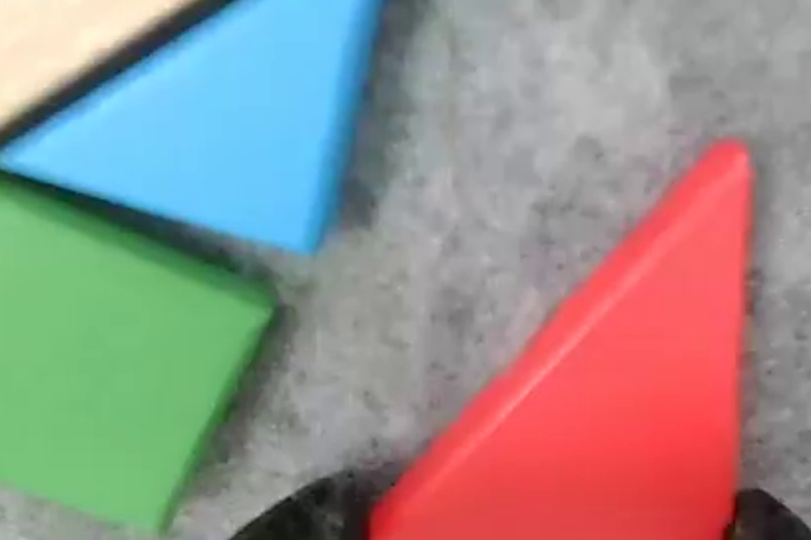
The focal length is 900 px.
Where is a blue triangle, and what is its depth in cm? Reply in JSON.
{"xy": [224, 134], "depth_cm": 8.9}
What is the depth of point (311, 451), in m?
0.11
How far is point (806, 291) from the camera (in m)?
0.10
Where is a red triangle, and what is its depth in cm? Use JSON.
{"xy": [560, 519], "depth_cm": 10.6}
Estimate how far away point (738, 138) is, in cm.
9.5
